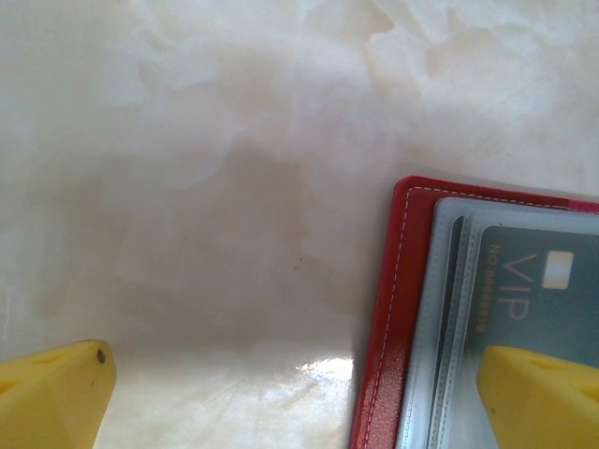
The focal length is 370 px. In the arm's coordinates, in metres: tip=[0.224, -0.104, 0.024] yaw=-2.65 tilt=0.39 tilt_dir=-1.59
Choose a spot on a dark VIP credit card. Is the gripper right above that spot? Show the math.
Dark VIP credit card: at (533, 299)
Spot straight below the gripper: (286, 337)
Offset right in the image ≈ 0.069 m
Offset up in the image ≈ 0.013 m
Image right, in the arm's axes = (cos(yaw), sin(yaw)) = (cos(-2.65), sin(-2.65)) = (-0.882, -0.472)
Image up, in the arm's axes = (-sin(yaw), cos(yaw)) = (0.472, -0.882)
Move = offset right × image right + offset up × image up = 0.069 × (-0.882, -0.472) + 0.013 × (0.472, -0.882) = (-0.055, -0.044) m
Target = tip + move = (0.224, -0.104) + (-0.055, -0.044) = (0.169, -0.148) m
Length of the move = √((-0.055)² + (-0.044)²) = 0.070 m
Lined up (within 0.02 m)? 0.070 ≥ 0.02, so no
